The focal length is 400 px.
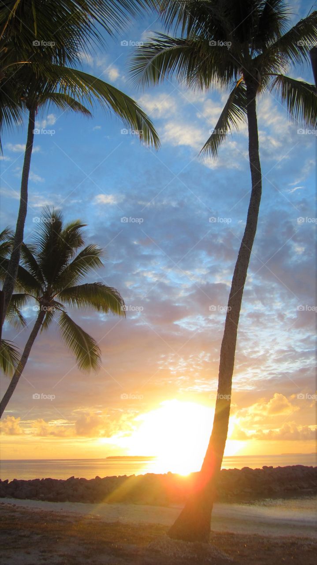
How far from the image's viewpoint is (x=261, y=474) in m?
15.3

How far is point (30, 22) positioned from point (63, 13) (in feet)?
1.61

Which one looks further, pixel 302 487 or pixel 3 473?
pixel 3 473

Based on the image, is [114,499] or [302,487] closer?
[114,499]

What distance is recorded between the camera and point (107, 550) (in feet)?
18.7

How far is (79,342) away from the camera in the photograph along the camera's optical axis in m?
15.6

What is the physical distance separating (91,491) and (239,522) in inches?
191

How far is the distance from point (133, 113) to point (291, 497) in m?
14.2

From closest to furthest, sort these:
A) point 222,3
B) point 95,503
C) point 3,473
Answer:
point 222,3 < point 95,503 < point 3,473

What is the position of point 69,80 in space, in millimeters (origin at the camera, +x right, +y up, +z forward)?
(-1578, 3592, 7094)

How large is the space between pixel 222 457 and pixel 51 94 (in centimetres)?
923

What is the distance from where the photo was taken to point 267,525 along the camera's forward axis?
9.67 m

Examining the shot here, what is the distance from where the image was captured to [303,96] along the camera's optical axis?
9.85 m

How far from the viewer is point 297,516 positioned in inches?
452

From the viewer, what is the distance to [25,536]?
626cm

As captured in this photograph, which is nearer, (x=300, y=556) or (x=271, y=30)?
(x=300, y=556)

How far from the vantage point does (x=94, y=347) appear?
51.6 ft

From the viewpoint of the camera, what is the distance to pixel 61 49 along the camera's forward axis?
20.3 feet

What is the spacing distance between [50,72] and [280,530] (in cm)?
1075

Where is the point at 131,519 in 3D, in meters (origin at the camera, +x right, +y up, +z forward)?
(-0.60, -5.29, 8.89)

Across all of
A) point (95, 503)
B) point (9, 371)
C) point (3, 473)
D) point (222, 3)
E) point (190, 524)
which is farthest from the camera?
point (3, 473)

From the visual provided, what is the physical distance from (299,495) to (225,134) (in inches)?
518

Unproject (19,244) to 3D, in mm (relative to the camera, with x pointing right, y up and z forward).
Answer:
(-3416, 924, 9766)
